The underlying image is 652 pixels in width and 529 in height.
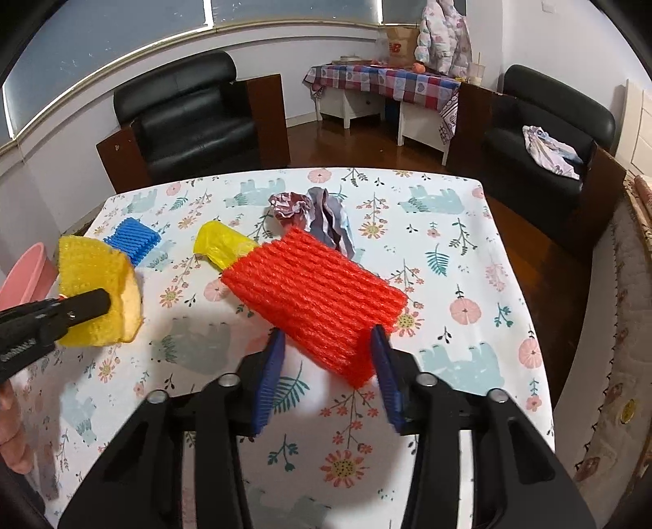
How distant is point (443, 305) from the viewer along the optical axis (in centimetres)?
15.0

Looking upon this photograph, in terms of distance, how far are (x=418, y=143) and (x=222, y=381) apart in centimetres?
185.7

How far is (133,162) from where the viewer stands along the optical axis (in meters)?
0.757

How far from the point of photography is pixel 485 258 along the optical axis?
0.169 m

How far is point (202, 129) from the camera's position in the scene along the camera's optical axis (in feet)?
3.229

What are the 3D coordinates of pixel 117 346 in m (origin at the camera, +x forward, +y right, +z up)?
(0.137, -0.163, -0.061)

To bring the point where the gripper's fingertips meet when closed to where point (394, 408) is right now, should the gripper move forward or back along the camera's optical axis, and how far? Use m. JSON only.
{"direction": "back", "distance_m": 0.059}

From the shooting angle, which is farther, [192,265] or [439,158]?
[439,158]

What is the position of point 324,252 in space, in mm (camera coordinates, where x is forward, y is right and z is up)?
(145, -2, 9)

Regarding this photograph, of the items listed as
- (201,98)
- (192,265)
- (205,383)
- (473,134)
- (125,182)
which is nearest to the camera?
(205,383)

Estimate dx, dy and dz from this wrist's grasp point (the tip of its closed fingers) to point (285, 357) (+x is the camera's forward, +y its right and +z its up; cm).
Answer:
(0.6, -2.5, -1.4)

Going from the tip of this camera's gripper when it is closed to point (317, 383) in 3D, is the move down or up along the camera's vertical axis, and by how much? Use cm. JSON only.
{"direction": "down", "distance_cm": 2.5}

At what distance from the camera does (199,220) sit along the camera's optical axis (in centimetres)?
22.6

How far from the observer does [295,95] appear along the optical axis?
1707 millimetres

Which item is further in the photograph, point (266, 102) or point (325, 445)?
point (266, 102)

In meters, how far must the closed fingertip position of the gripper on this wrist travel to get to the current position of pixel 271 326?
0.041

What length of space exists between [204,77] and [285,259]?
1650mm

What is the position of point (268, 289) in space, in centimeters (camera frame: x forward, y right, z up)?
(12.9, -3.1, -1.1)

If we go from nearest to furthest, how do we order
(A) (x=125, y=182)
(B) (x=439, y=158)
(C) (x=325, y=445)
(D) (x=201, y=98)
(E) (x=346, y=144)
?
(C) (x=325, y=445) < (A) (x=125, y=182) < (D) (x=201, y=98) < (B) (x=439, y=158) < (E) (x=346, y=144)

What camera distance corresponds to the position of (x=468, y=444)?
0.300 ft

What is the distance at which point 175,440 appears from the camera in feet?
0.177

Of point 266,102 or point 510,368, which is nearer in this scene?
point 510,368

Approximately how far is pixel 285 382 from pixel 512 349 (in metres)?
0.138

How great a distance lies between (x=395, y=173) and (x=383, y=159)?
1.271 metres

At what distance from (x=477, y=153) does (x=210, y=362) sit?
1346 mm

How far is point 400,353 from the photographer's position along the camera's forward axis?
94mm

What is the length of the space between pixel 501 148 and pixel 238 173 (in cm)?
116.0
